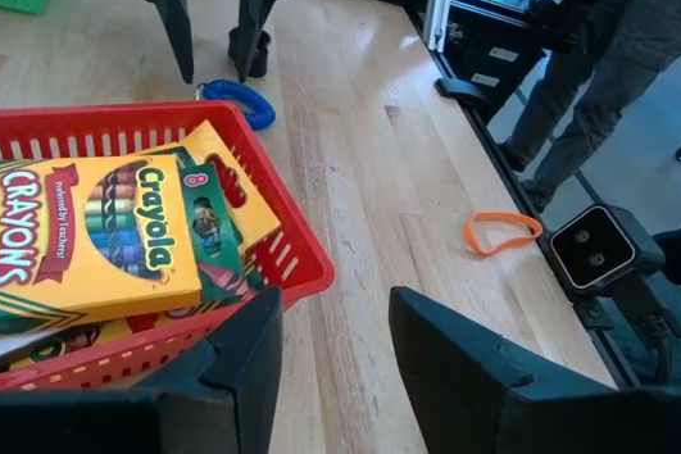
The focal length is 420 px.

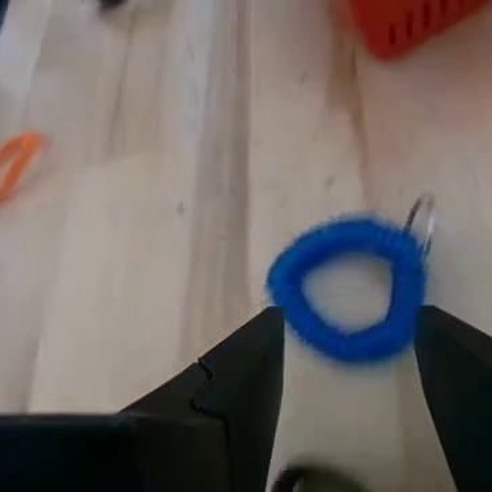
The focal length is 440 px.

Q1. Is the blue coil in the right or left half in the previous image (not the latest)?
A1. left

